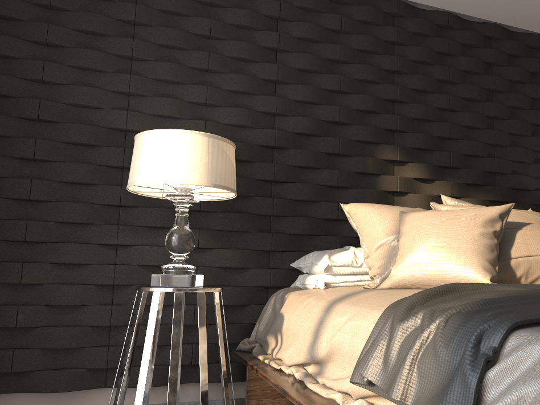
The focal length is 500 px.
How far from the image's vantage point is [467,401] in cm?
97

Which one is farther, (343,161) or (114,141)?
(343,161)

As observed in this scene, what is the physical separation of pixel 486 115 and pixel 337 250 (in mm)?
1658

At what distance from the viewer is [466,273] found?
1.84 meters

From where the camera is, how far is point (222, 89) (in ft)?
9.46

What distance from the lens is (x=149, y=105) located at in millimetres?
2762

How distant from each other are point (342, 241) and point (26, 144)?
1709 millimetres

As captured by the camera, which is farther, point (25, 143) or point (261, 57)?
point (261, 57)

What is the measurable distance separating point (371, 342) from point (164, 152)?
44.3 inches

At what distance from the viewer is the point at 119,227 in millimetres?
2626

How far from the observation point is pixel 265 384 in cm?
237

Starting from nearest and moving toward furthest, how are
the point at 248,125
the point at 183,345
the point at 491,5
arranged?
the point at 183,345, the point at 248,125, the point at 491,5

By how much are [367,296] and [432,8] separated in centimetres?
244

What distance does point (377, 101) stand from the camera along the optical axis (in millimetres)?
3119

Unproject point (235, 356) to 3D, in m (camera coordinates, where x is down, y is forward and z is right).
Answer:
(0.79, 2.63, -0.18)

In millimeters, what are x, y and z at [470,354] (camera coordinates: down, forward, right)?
(320, 1016, 422)

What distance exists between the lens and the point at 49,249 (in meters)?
2.55

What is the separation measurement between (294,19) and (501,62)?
1.56 metres

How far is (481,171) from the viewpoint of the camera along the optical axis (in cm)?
325

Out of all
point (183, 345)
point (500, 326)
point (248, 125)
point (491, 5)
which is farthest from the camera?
point (491, 5)

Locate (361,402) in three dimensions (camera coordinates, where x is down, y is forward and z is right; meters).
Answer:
(0.58, 1.42, 0.26)

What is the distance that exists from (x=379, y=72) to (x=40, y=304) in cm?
230

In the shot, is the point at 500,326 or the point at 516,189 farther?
the point at 516,189
